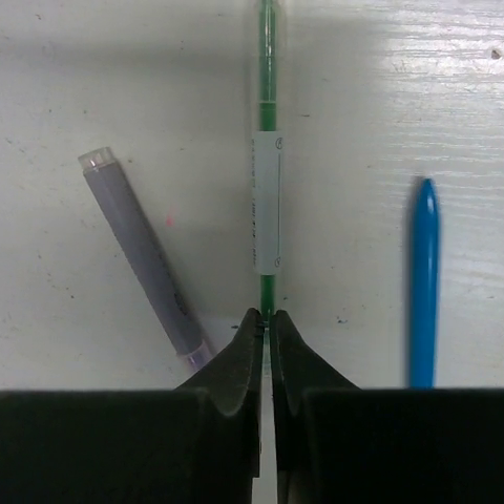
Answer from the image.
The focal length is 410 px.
Q: left or right for the blue pen
Return JSON.
A: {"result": "right"}
Q: Please estimate how far the blue pen lies ahead of the gripper tips along its pointing axis. Give it in cm. No need to be exact. Return JSON.
A: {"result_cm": 1}
